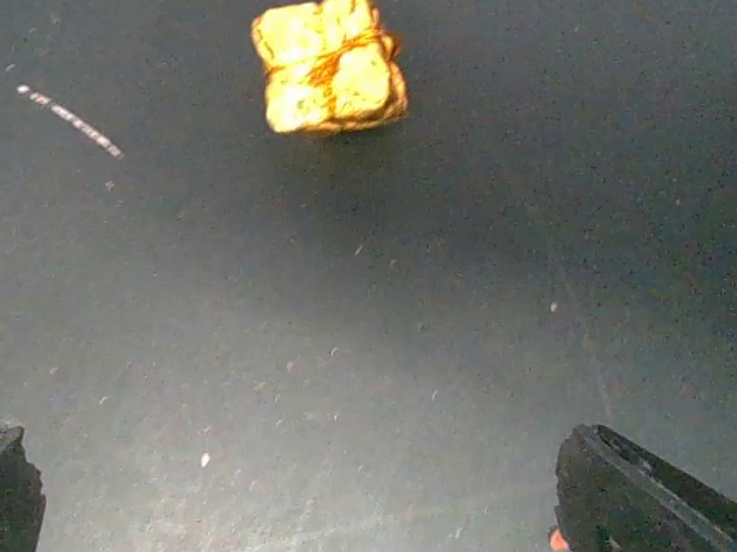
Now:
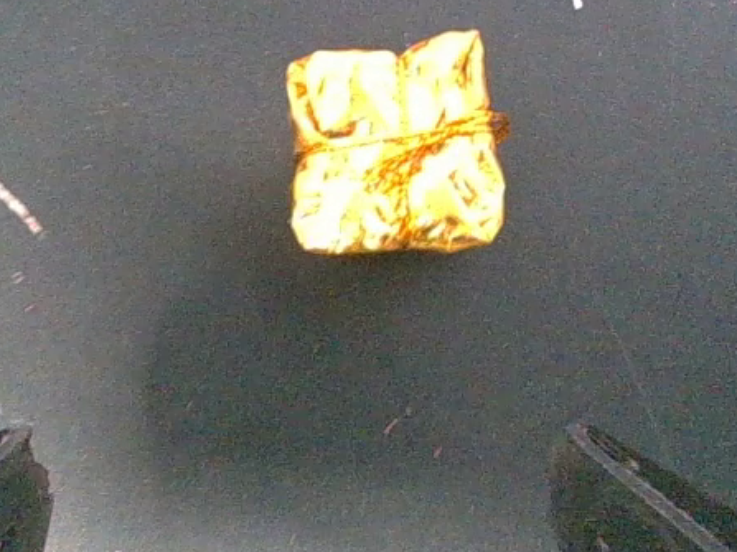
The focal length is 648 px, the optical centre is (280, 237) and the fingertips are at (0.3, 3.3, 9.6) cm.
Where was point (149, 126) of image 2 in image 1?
[181, 75]
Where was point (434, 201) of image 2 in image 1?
[347, 89]
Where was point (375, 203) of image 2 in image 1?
[311, 95]
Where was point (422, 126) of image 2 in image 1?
[334, 44]
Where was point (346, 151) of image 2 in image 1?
[292, 67]
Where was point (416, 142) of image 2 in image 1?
[332, 55]
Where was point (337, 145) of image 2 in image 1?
[286, 65]
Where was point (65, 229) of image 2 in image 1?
[135, 149]
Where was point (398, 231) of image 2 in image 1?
[327, 111]
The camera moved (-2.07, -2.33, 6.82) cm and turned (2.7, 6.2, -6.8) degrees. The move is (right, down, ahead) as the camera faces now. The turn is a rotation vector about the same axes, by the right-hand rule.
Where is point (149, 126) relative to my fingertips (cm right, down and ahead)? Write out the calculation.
Match in image 1: (181, 75)
Lens distortion: small
Without the rotation = (181, 75) rotated by (-2.7, -6.2, 6.8) degrees = (128, 89)
Disparity in y = 89 − 126 = -37 px
Pixels from centre = 89 − 237 = -148 px
Depth = (focal length × move down − pixels from centre × move ahead) ÷ disparity = (648 × (-2.33) − (-148) × 6.82) ÷ (-37) = (-1509.84 − (-1009.36)) ÷ (-37) = -500.48 ÷ (-37) = 13.5 cm
Right of the camera = (x − centre x) × depth ÷ focal length = (149 − 280) × 13.5 ÷ 648 = -2.7 cm
Down from the camera = (y − centre y) × depth ÷ focal length = (126 − 237) × 13.5 ÷ 648 = -2.3 cm
Offset = (right, down, depth) − fingertips = (-2.7, -2.3, 13.5) − (0.3, 3.3, 9.6) = (-3.0, -5.6, 3.9) cm
Is that point where the fingertips would close? no
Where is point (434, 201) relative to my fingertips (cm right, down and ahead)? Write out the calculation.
Match in image 1: (347, 89)
Lens distortion: small
Without the rotation = (347, 89) rotated by (-2.7, -6.2, 6.8) degrees = (291, 126)
Disparity in x = 291 − 434 = -143 px
Pixels from centre = 291 − 280 = 11 px
Depth = (focal length × move right − pixels from centre × move ahead) ÷ disparity = (648 × (-2.07) − 11 × 6.82) ÷ (-143) = (-1341.36 − 75.02) ÷ (-143) = -1416.38 ÷ (-143) = 9.9 cm
Right of the camera = (x − centre x) × depth ÷ focal length = (434 − 280) × 9.9 ÷ 648 = 2.4 cm
Down from the camera = (y − centre y) × depth ÷ focal length = (201 − 237) × 9.9 ÷ 648 = -0.6 cm
Offset = (right, down, depth) − fingertips = (2.4, -0.6, 9.9) − (0.3, 3.3, 9.6) = (2.1, -3.9, 0.3) cm
Is that point where the fingertips would close? no
